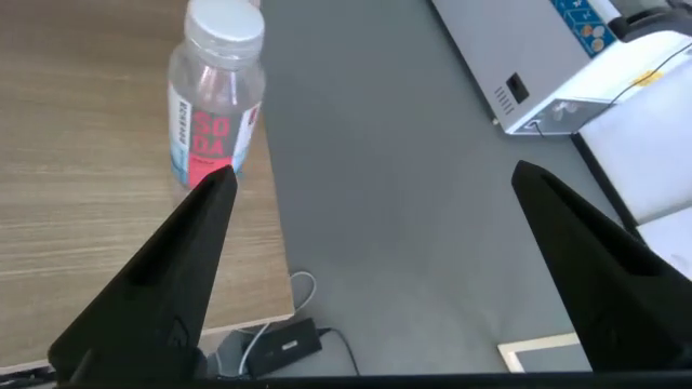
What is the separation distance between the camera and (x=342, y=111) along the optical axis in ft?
4.871

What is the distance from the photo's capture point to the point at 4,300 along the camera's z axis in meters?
0.246

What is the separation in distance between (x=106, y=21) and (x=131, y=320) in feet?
1.456

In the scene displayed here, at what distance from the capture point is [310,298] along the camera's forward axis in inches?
41.49

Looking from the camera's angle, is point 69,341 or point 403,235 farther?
point 403,235

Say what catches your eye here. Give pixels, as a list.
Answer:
- water bottle (216, 97)

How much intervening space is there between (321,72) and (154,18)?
3.886ft

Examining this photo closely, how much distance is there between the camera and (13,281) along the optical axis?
253mm

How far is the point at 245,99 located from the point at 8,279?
0.220 m

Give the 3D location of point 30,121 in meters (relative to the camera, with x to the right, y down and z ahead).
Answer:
(-0.276, -0.063, 0.306)

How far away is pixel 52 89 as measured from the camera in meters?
0.327

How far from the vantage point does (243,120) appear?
0.230 metres

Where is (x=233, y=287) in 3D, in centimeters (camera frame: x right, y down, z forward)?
(-10.1, 8.4, 31.3)

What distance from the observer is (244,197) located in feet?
1.171

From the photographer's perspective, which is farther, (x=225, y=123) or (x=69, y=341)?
(x=225, y=123)

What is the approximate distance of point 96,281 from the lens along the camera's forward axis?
0.273 metres

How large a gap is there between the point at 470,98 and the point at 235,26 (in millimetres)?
1936

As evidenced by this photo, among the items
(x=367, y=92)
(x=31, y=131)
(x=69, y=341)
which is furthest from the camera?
(x=367, y=92)
